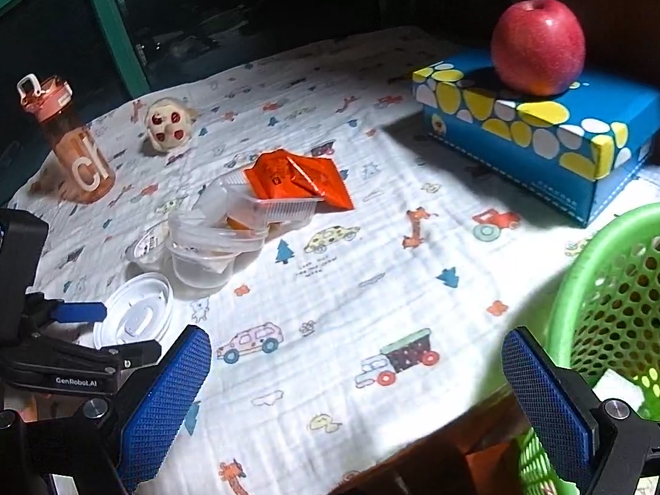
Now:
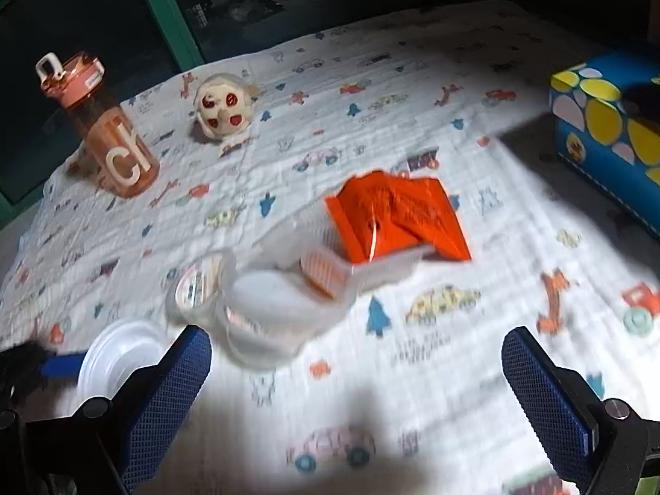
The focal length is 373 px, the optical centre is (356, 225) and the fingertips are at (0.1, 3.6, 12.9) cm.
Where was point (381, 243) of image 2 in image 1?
[282, 192]
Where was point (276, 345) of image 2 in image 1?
[207, 262]
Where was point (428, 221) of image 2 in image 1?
[319, 182]
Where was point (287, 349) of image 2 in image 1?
[216, 269]
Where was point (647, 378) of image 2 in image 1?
[496, 269]
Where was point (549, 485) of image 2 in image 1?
[419, 349]
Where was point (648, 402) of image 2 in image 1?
[498, 286]
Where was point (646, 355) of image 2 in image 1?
[494, 254]
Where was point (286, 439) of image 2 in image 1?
[217, 342]
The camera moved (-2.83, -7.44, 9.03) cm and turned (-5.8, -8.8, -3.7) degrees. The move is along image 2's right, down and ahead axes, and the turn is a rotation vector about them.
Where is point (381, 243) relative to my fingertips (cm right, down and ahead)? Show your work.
Same point in image 1: (282, 192)
Lens distortion: small
With the camera's turn undone = (282, 192) rotated by (5.8, 8.8, 3.7) degrees = (343, 151)
Parallax in y = 151 - 243 = -92 px
Pixels from centre = 151 - 225 = -74 px
Depth = (focal length · move down - pixels from centre · move ahead) / parallax = (373 · (-7.44) - (-74) · 9.03) / (-92) = (-2775.12 - (-668.22)) / (-92) = -2106.9 / (-92) = 22.9 cm
Right of the camera = (x - centre x) · depth / focal length = (381 - 356) · 22.9 / 373 = 1.5 cm
Down from the camera = (y - centre y) · depth / focal length = (243 - 225) · 22.9 / 373 = 1.1 cm
From the fingertips = (right, down, depth) - fingertips = (1.5, 1.1, 22.9) - (0.1, 3.6, 12.9) = (1.4, -2.5, 10.0) cm
If I closed now, would that point be between the fingertips? no
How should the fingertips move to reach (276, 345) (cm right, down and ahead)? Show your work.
Same point in image 1: (207, 262)
Lens distortion: small
With the camera's turn undone = (207, 262) rotated by (5.8, 8.8, 3.7) degrees = (270, 216)
Parallax in y = 216 - 345 = -129 px
Pixels from centre = 216 - 225 = -9 px
Depth = (focal length · move down - pixels from centre · move ahead) / parallax = (373 · (-7.44) - (-9) · 9.03) / (-129) = (-2775.12 - (-81.27)) / (-129) = -2693.85 / (-129) = 20.9 cm
Right of the camera ≈ -4.7 cm
Down from the camera ≈ 7.1 cm
From the fingertips = (right, down, depth) - fingertips = (-4.7, 7.1, 20.9) - (0.1, 3.6, 12.9) = (-4.8, 3.5, 8.0) cm
If I closed now, would that point be between the fingertips? no
